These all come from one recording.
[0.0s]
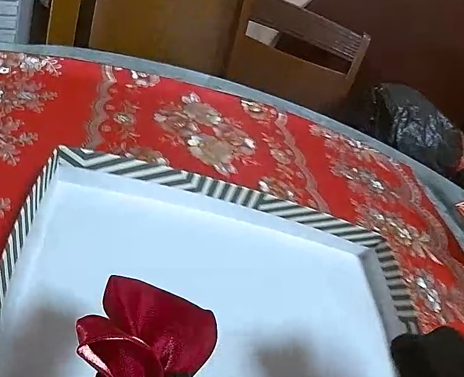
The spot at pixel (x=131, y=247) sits 0.27 meters from the camera.
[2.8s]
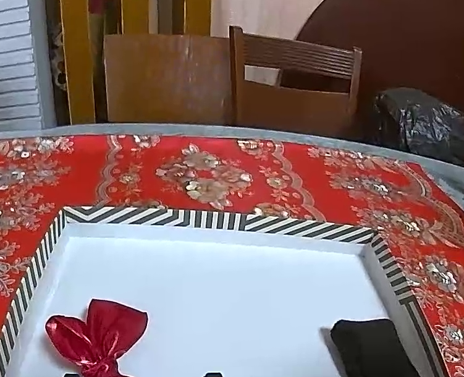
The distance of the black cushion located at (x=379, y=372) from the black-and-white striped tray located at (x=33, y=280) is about 0.28 meters.
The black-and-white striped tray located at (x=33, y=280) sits 0.27 meters from the camera.
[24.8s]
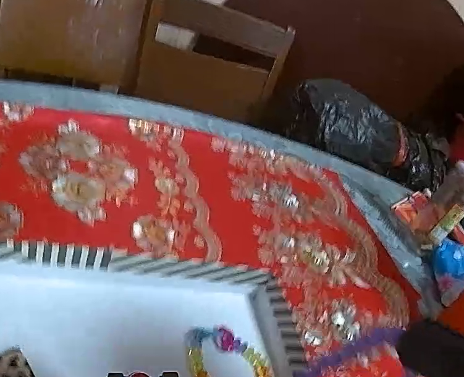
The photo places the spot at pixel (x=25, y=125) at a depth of 0.41 meters.
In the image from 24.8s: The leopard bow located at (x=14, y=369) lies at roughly 0.19 meters from the camera.
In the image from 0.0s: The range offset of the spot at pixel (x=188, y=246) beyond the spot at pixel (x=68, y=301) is 0.08 meters.
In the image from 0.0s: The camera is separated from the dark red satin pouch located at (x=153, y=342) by 0.12 meters.
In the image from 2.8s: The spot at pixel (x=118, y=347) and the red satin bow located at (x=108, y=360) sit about 0.02 meters from each other.
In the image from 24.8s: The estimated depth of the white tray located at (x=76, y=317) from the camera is 0.24 meters.
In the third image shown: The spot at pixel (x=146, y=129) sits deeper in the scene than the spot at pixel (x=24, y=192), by 0.18 meters.
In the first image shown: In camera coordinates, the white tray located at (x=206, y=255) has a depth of 0.30 meters.
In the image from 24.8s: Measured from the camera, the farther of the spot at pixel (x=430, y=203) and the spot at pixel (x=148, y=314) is the spot at pixel (x=430, y=203).
